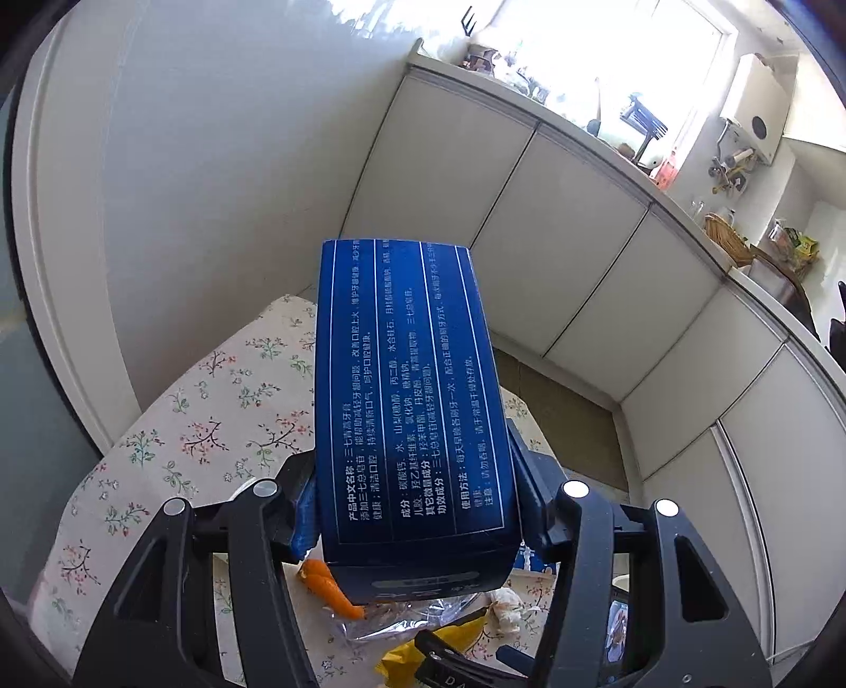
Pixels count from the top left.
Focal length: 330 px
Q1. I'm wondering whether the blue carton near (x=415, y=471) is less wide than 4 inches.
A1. yes

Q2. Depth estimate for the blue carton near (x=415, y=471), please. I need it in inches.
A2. 3.4 inches

